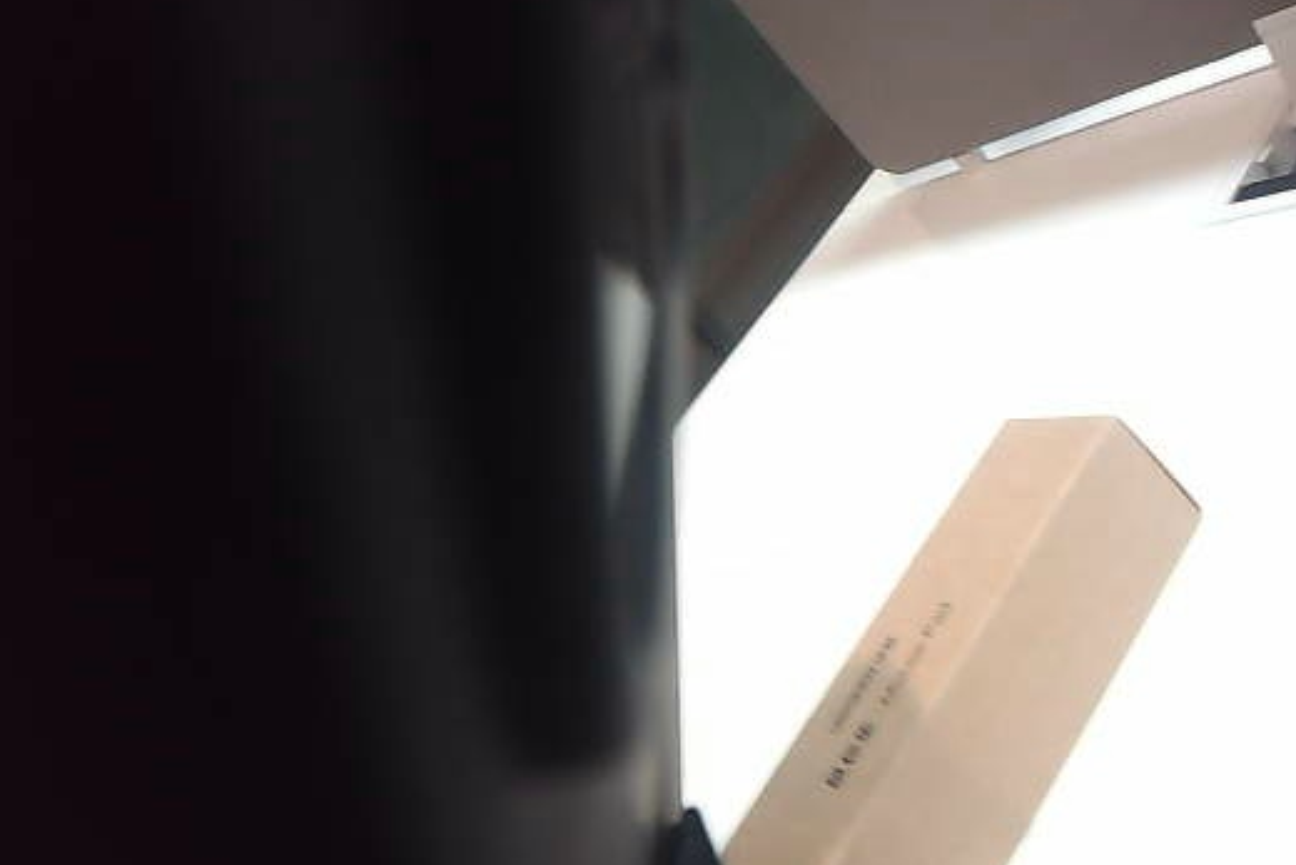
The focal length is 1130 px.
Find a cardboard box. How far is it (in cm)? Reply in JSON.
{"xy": [868, 856], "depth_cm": 40.4}
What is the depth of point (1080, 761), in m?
0.440
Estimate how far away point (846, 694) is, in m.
0.461
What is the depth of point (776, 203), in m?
2.676
